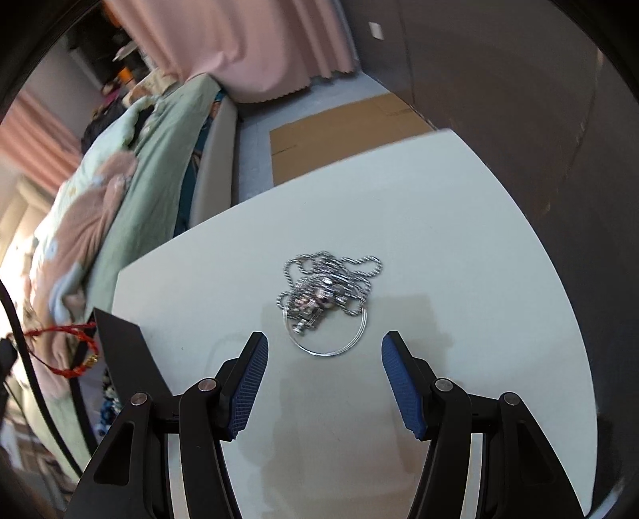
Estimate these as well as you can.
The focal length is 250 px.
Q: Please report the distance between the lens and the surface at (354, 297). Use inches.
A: about 5.9 in
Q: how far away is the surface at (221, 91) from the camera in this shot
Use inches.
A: about 37.4 in
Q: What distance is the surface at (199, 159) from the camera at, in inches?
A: about 26.0 in
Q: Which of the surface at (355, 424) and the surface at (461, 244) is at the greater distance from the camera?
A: the surface at (461, 244)
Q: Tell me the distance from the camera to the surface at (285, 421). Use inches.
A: about 5.2 in
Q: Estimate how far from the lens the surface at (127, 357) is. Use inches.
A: about 5.9 in
